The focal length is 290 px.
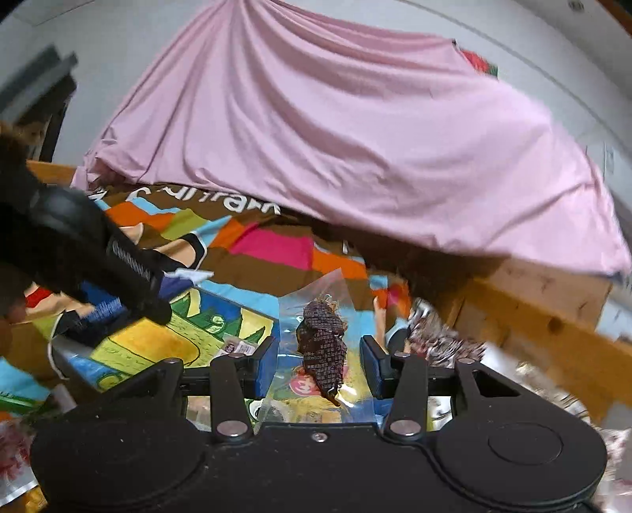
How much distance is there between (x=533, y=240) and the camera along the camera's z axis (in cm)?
49.2

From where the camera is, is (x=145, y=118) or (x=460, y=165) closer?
(x=460, y=165)

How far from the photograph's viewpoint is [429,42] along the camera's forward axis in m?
0.84

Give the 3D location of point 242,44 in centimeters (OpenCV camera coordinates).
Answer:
(-25.7, -76.0, 74.4)

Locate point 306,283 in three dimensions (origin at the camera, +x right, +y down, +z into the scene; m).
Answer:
(-0.022, 0.019, 0.503)

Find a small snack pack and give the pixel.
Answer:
(239, 347)

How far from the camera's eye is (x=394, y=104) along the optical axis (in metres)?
0.60

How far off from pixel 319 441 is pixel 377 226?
57.0 cm

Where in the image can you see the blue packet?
[103,308]

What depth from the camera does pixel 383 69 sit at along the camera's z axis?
604mm

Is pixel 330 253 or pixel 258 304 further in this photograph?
pixel 330 253

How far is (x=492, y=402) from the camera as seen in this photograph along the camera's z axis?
61 millimetres

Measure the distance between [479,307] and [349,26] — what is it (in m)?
1.03

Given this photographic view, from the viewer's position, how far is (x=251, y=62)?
723 millimetres

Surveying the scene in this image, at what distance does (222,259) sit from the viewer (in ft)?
1.64

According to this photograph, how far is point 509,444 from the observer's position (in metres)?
0.04

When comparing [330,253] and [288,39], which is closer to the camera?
[330,253]

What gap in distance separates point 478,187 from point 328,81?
0.46 metres

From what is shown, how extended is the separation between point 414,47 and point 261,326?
1.12 meters
